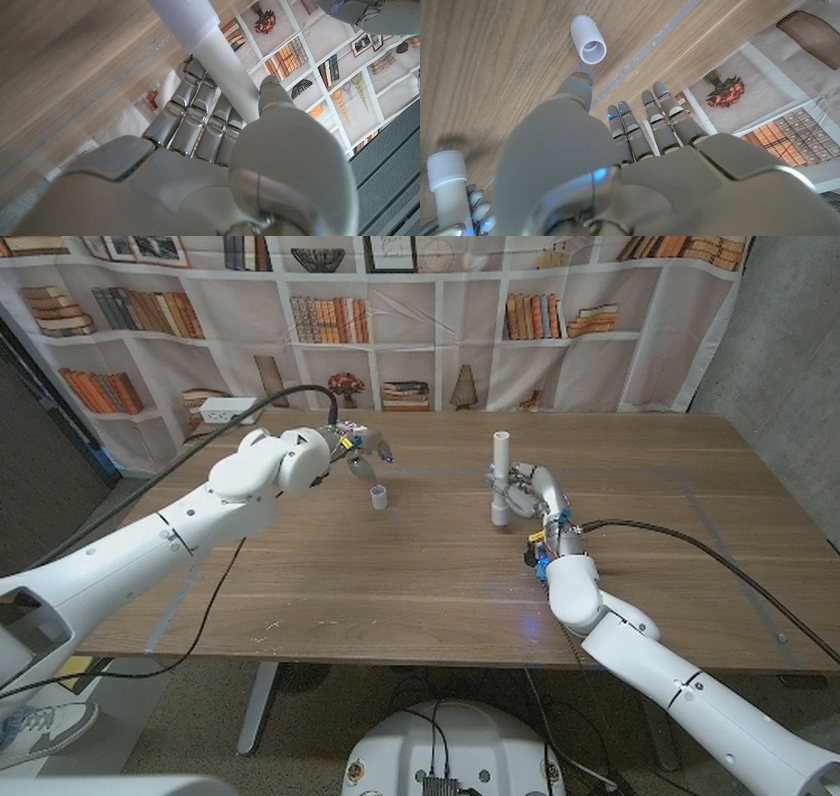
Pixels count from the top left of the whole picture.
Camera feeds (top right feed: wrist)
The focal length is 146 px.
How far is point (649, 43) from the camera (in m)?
0.260
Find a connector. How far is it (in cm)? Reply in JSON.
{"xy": [588, 39], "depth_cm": 15.9}
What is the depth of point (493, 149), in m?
0.308
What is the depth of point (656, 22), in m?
0.232
